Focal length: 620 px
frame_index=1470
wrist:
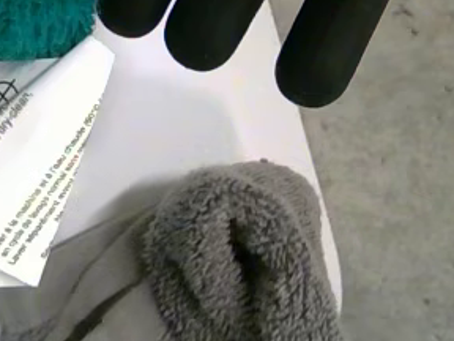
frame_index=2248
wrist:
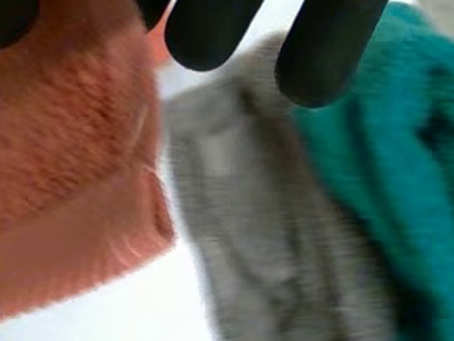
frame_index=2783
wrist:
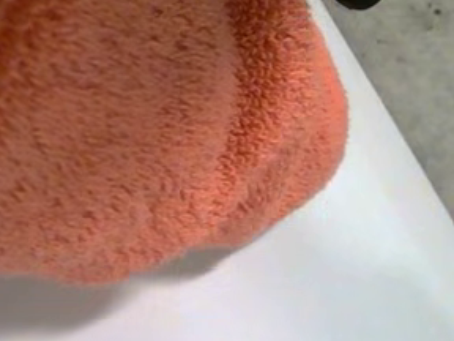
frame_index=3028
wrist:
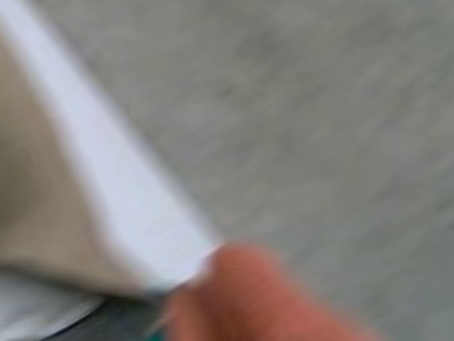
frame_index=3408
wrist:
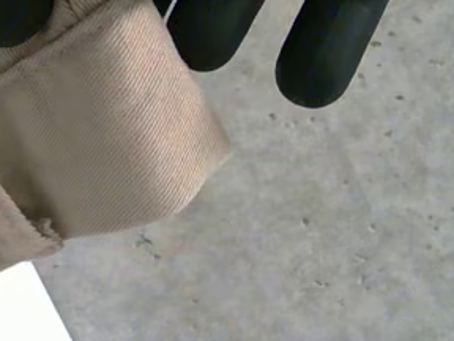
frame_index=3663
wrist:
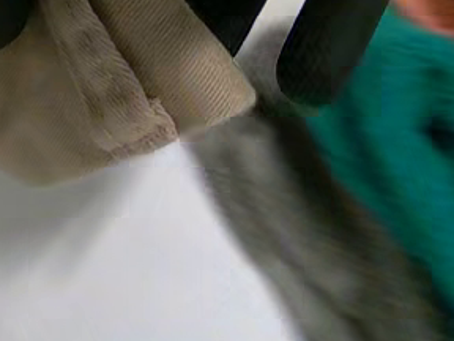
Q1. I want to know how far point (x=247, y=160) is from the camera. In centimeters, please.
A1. ~25.7 cm

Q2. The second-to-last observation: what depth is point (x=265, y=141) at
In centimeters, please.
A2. ~57.1 cm

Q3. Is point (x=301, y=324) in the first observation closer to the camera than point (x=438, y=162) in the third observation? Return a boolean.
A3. True

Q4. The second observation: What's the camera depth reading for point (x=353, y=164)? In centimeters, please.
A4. ~24.1 cm

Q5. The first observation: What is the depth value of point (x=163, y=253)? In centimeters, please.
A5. ~22.1 cm

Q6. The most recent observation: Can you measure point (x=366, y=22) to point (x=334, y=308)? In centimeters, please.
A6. ~17.0 cm

